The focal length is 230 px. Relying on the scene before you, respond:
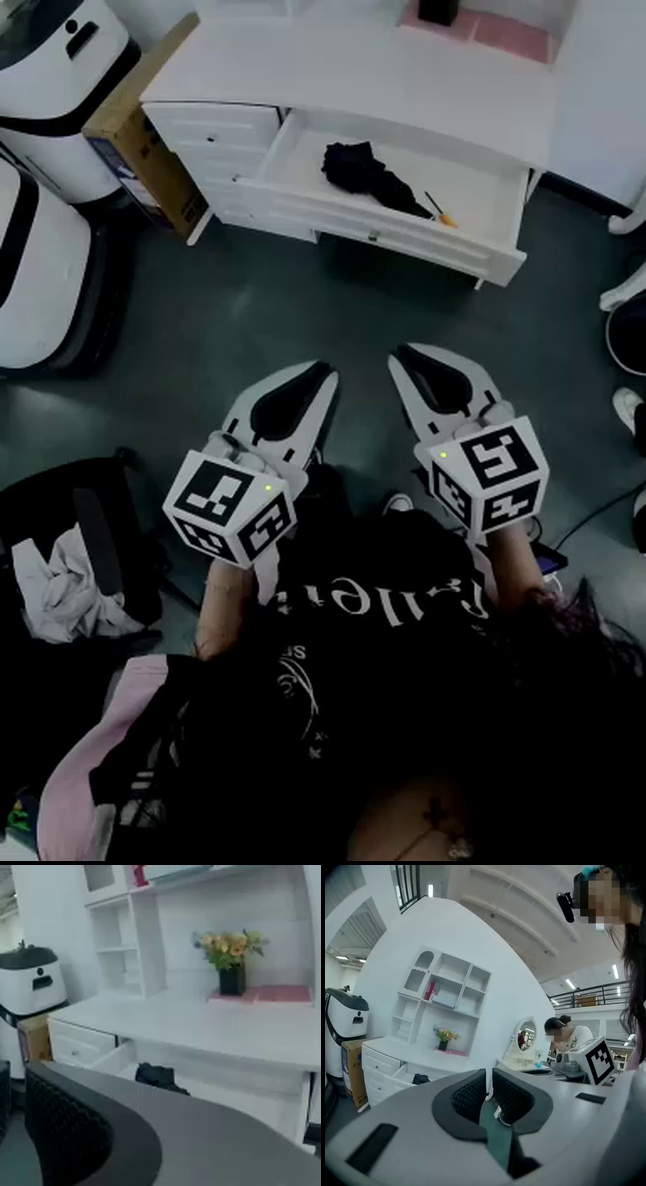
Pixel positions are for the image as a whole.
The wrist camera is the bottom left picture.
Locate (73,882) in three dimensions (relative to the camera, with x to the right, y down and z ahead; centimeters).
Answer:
(-50.5, -94.8, 134.9)

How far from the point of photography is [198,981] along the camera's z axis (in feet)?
4.228

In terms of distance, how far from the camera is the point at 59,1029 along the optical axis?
1.005 meters

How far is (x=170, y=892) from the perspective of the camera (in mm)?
1164

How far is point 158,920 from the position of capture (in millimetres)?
1243

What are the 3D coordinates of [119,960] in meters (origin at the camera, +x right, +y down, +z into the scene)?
(-0.224, -0.372, 1.397)

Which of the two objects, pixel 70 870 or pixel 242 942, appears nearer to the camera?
pixel 242 942

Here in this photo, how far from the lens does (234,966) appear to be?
40.34 inches

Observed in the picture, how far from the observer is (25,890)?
160.0 centimetres

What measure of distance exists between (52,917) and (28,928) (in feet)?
1.262

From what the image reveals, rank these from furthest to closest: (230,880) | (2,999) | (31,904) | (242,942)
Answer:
(31,904) > (2,999) > (230,880) > (242,942)

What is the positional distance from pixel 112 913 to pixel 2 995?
848mm

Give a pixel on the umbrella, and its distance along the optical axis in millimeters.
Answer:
(161, 1077), 730 millimeters

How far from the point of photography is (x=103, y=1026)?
3.019ft

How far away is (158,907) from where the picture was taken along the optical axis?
4.022ft

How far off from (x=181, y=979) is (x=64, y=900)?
3.225 feet

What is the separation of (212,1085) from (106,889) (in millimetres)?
930

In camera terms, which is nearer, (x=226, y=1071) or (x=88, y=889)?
(x=226, y=1071)
